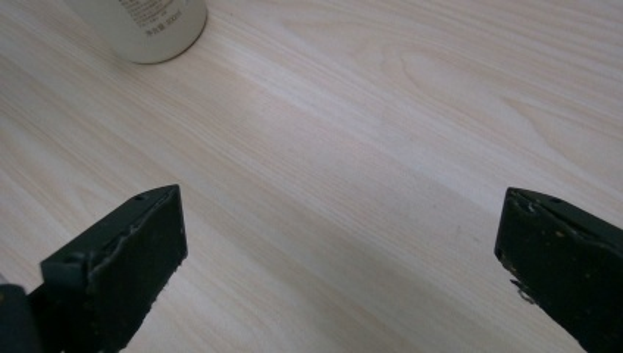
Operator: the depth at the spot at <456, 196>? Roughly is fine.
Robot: roughly 7 inches
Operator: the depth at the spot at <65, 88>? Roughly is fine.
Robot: roughly 9 inches
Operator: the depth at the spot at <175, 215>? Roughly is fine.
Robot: roughly 3 inches
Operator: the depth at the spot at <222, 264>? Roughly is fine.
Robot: roughly 7 inches
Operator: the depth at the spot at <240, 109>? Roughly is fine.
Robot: roughly 8 inches
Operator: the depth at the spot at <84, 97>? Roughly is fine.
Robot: roughly 9 inches
